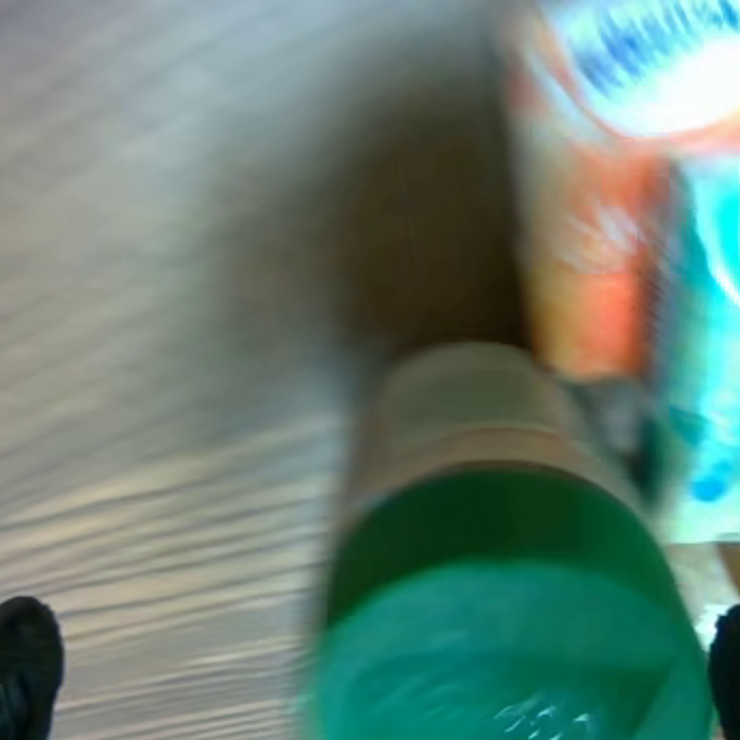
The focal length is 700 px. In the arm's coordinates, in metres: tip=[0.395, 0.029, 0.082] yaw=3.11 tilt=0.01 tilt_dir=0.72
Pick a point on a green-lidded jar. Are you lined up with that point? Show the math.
Green-lidded jar: at (512, 659)
Going straight down, the gripper lands at: (388, 624)
Offset right in the image ~ 0.017 m
Offset up in the image ~ -0.006 m
Image right, in the arm's axes = (cos(yaw), sin(yaw)) = (cos(3.11), sin(3.11)) = (-1.000, 0.032)
Image up, in the arm's axes = (-sin(yaw), cos(yaw)) = (-0.032, -1.000)
Move = offset right * image right + offset up * image up = 0.017 * (-1.000, 0.032) + (-0.006) * (-0.032, -1.000) = (-0.017, 0.007) m
New position = tip + move = (0.395, 0.029) + (-0.017, 0.007) = (0.378, 0.036) m
Distance to move = sqrt((-0.017)**2 + 0.007**2) = 0.018 m
Lined up (within 0.02 m)? 0.018 < 0.02, so yes
